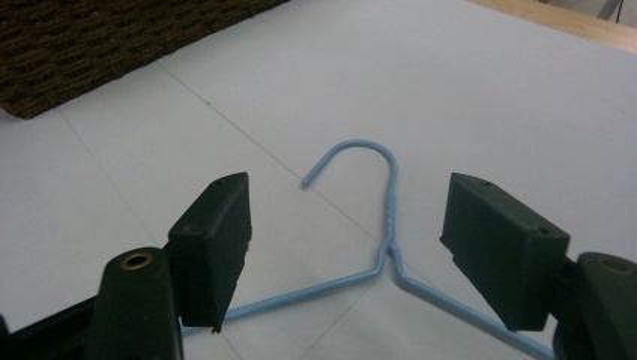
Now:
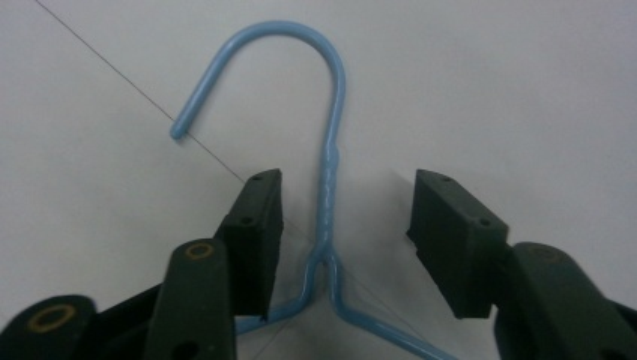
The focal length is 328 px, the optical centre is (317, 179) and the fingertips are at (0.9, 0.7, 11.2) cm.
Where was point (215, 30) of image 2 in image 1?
[327, 142]
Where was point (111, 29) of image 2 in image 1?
[274, 140]
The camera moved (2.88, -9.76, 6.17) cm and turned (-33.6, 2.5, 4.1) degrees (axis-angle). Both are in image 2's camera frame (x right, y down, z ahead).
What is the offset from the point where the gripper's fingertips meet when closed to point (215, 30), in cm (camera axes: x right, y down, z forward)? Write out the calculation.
Same point in image 1: (327, 142)
Lens distortion: small
Without the rotation = (327, 142) rotated by (33.6, -2.5, -4.1) degrees = (301, -97)
Disparity in y = -97 - 30 = -127 px
Pixels from centre = -97 - 179 = -276 px
Depth = (focal length * move down - pixels from centre * move ahead) / disparity = (328 * (-9.76) - (-276) * 6.17) / (-127) = (-3201.28 - (-1702.92)) / (-127) = -1498.36 / (-127) = 11.8 cm
Right of the camera = (x - centre x) * depth / focal length = (215 - 317) * 11.8 / 328 = -3.7 cm
Down from the camera = (y - centre y) * depth / focal length = (30 - 179) * 11.8 / 328 = -5.4 cm
Offset = (right, down, depth) - fingertips = (-3.7, -5.4, 11.8) - (0.9, 0.7, 11.2) = (-4.6, -6.1, 0.6) cm
Would the fingertips close on that exact spot? no
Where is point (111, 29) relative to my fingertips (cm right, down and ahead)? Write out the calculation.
Same point in image 1: (274, 140)
Lens distortion: small
Without the rotation = (274, 140) rotated by (33.6, -2.5, -4.1) degrees = (232, -96)
Disparity in y = -96 - 29 = -125 px
Pixels from centre = -96 - 179 = -275 px
Depth = (focal length * move down - pixels from centre * move ahead) / disparity = (328 * (-9.76) - (-275) * 6.17) / (-125) = (-3201.28 - (-1696.75)) / (-125) = -1504.53 / (-125) = 12.0 cm
Right of the camera = (x - centre x) * depth / focal length = (111 - 317) * 12.0 / 328 = -7.5 cm
Down from the camera = (y - centre y) * depth / focal length = (29 - 179) * 12.0 / 328 = -5.5 cm
Offset = (right, down, depth) - fingertips = (-7.5, -5.5, 12.0) - (0.9, 0.7, 11.2) = (-8.4, -6.2, 0.8) cm
Would the fingertips close on that exact spot? no
